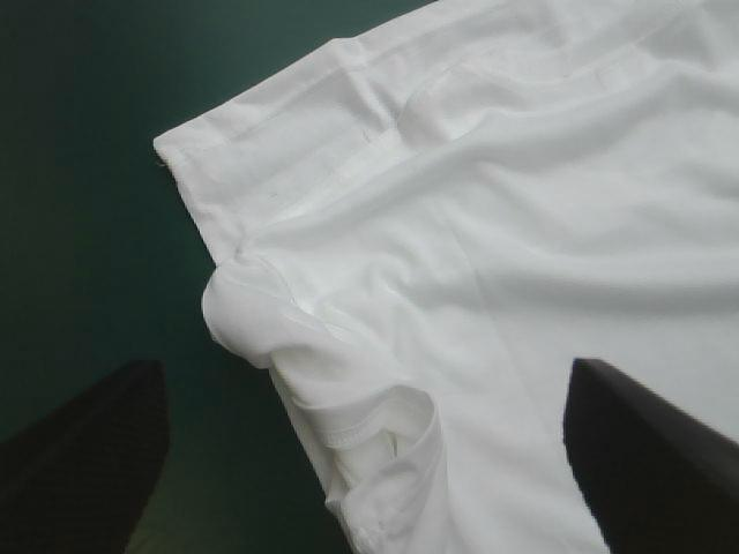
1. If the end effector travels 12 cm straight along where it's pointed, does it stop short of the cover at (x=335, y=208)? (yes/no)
Yes.
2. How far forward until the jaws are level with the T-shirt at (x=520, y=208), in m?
0.219
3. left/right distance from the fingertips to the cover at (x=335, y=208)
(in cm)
1.7 to the left
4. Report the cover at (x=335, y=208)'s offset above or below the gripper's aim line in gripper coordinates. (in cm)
2.5 down
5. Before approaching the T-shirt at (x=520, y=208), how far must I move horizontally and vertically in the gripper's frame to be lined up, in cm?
9.1 to the right / 2.4 down
